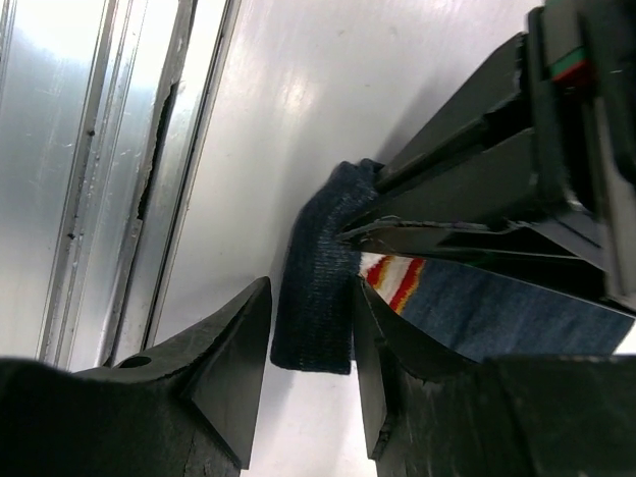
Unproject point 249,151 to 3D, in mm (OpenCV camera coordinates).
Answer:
(-24, -31, 142)

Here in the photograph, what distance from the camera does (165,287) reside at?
14.7 centimetres

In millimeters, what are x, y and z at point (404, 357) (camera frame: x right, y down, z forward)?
(17, 23, 77)

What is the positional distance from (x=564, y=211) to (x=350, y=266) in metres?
0.085

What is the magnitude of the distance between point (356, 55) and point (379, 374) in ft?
0.378

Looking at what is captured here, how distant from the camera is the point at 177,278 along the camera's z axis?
0.147m

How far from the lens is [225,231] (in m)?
0.148

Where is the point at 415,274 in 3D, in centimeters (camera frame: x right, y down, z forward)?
(4.0, 1.5, 16.4)

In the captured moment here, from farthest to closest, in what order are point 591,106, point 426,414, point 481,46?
1. point 481,46
2. point 591,106
3. point 426,414

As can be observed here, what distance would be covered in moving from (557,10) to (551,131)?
35 mm

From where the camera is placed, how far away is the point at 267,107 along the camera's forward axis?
140mm

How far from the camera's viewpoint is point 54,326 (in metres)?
0.136

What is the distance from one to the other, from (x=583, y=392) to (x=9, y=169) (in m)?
0.146

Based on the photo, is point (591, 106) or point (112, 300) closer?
point (591, 106)

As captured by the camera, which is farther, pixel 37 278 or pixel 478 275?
pixel 478 275

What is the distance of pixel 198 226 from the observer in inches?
5.67

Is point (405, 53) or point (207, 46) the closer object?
point (207, 46)

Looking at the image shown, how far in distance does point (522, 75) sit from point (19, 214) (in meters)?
0.146

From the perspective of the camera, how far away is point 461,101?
4.34 inches

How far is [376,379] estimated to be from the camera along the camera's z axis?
0.080m

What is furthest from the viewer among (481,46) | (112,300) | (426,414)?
(481,46)

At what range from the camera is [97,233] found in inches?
5.20

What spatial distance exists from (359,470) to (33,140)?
0.206 metres
